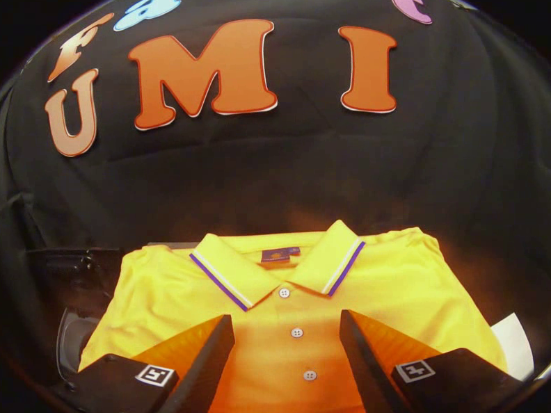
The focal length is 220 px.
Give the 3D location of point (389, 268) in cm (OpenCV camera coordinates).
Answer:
(10.3, 6.3, 17.8)

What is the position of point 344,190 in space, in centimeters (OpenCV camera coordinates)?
(19.7, -5.6, 62.0)

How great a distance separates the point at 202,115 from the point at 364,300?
557 millimetres

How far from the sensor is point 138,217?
0.673 meters

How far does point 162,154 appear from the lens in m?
0.556

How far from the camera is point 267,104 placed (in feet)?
1.613

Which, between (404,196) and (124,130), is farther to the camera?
(404,196)

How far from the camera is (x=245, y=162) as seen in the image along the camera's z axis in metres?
0.580

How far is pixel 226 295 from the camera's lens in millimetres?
171

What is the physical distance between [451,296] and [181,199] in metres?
0.678

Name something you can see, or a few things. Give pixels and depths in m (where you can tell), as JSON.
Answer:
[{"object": "folded yellow polo shirt", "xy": [392, 281], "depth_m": 0.166}, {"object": "washing machine", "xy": [75, 329]}]

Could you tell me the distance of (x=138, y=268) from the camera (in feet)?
0.679

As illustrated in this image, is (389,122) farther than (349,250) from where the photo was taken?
Yes

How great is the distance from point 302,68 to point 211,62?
0.727ft

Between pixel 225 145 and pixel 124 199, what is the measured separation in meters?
0.416

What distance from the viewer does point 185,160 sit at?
570mm

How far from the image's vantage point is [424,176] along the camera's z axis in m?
0.589

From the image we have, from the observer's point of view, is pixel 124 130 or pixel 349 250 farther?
pixel 124 130
